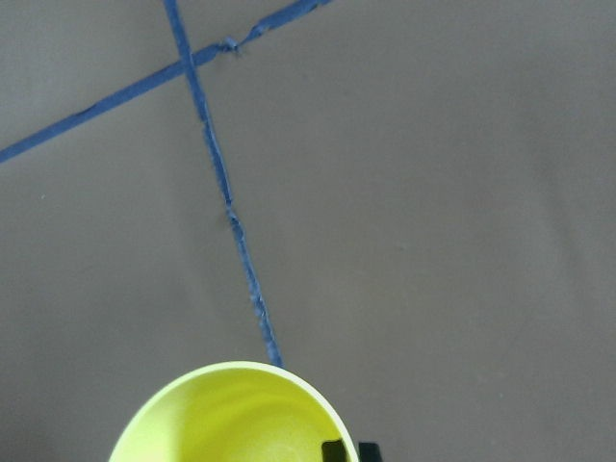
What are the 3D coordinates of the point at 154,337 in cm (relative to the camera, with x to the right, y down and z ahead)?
(-12.1, 8.4, 34.8)

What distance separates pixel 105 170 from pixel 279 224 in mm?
150

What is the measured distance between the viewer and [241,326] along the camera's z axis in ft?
1.060

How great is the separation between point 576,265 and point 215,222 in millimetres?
231

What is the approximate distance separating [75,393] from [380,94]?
346 mm

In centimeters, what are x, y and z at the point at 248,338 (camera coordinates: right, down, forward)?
(-4.4, 7.9, 32.2)

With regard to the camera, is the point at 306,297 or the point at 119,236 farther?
the point at 119,236

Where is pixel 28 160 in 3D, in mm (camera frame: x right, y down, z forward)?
(-234, -58, 370)

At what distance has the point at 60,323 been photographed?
377mm

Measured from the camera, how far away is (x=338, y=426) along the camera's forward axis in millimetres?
163

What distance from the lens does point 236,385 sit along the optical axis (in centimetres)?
18.1

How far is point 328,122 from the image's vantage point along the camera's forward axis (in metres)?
0.288

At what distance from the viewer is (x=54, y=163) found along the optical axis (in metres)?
0.361

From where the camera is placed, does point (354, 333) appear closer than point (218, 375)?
No

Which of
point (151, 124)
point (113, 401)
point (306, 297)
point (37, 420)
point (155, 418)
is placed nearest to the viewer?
point (155, 418)

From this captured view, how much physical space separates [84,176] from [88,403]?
0.627 feet

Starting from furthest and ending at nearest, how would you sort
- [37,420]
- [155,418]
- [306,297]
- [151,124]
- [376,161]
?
[37,420] → [151,124] → [306,297] → [376,161] → [155,418]

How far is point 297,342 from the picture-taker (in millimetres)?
310

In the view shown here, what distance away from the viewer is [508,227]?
0.856ft

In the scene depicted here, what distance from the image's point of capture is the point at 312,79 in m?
0.288

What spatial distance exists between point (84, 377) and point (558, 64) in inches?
16.26

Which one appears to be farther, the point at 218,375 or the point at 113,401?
the point at 113,401

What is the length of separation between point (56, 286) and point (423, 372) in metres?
0.303
